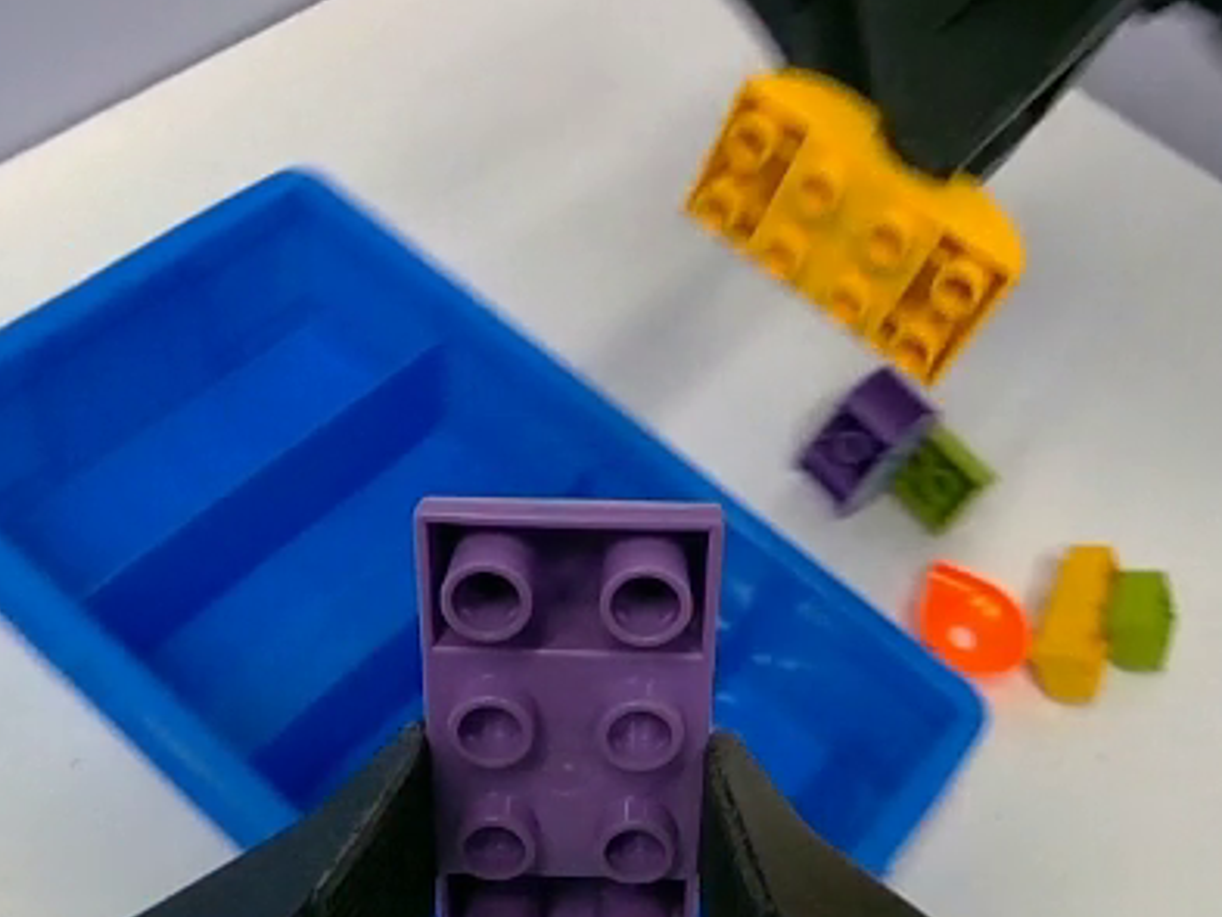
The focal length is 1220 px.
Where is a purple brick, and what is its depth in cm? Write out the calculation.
Pixel: (570, 722)
Edges: (431, 736), (708, 742)
Span in pixels = √((708 - 431)² + (742 - 736)²) = 277 px
Actual span ≈ 3.2 cm
Depth = focal length · actual span / span in pixels = 1220 · 3.2 / 277 = 14.1 cm
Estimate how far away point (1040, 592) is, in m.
0.555
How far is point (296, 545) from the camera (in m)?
0.494
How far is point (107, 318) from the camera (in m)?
0.448
